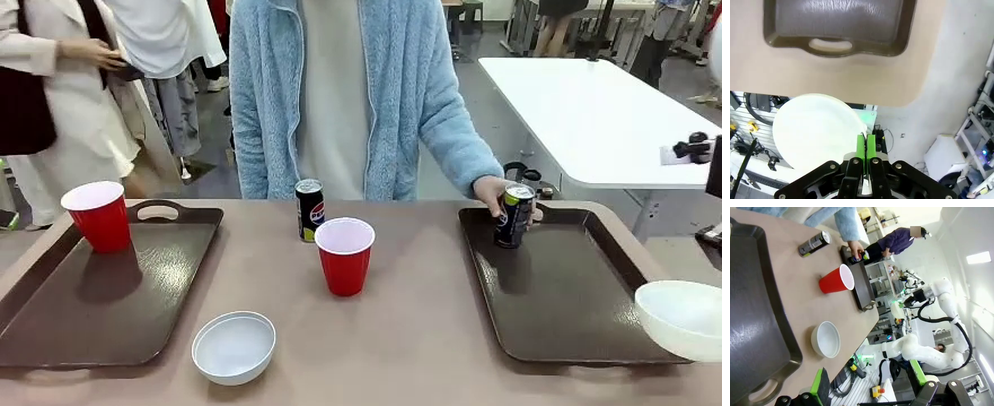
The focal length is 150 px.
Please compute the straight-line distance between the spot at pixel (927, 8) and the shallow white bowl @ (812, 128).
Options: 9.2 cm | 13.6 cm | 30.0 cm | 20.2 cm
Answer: 30.0 cm
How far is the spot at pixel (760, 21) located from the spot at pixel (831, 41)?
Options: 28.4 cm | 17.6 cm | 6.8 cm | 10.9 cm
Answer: 17.6 cm
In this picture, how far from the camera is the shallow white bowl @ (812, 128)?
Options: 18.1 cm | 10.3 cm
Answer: 18.1 cm
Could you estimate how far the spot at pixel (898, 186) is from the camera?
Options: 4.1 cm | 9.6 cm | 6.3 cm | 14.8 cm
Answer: 9.6 cm
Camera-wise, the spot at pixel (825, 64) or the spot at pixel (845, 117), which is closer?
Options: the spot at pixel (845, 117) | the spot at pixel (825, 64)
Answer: the spot at pixel (845, 117)
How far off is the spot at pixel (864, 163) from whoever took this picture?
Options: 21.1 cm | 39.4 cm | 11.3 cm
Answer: 11.3 cm
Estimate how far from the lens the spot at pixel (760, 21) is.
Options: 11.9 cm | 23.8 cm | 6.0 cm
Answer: 23.8 cm
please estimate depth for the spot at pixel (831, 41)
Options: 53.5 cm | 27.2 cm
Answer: 27.2 cm
